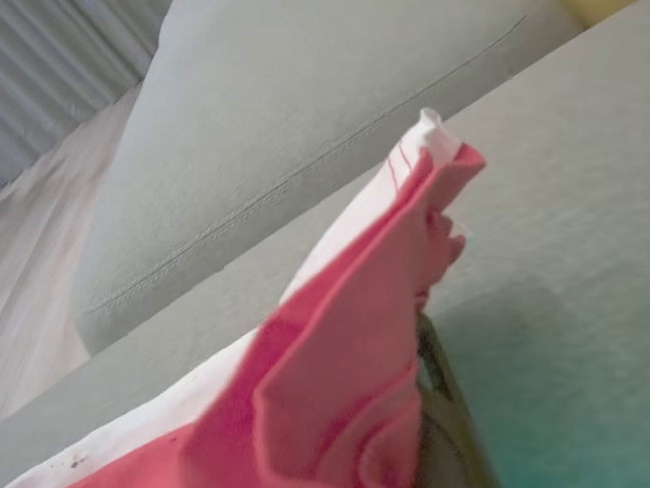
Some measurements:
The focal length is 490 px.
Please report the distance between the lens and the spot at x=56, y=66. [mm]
3260 millimetres.
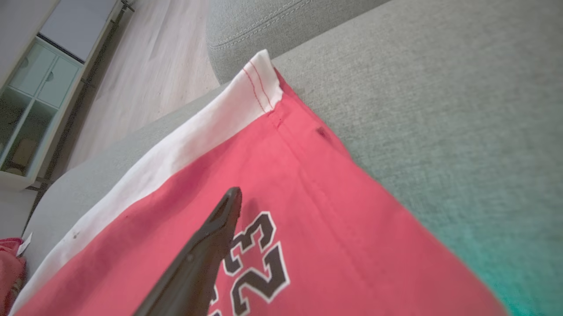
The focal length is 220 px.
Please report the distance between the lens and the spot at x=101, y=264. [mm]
131 millimetres.
